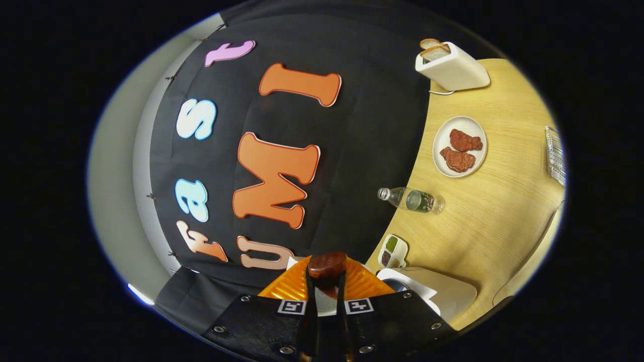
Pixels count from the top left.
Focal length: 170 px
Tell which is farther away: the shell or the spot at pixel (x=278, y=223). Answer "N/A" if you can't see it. N/A
Calculate the distance from the spot at pixel (x=232, y=131) to the small bottle at (x=412, y=199). [cm] No need to be exact. Answer "N/A" if you can't see it. 64 centimetres.
what depth is the spot at pixel (x=406, y=217) at
[cm] No need to be exact. 57 centimetres.
From where this photo was taken, how far away is the seasoning dish? [cm] No need to be exact. Answer "N/A" if you can't see it. 57 centimetres.
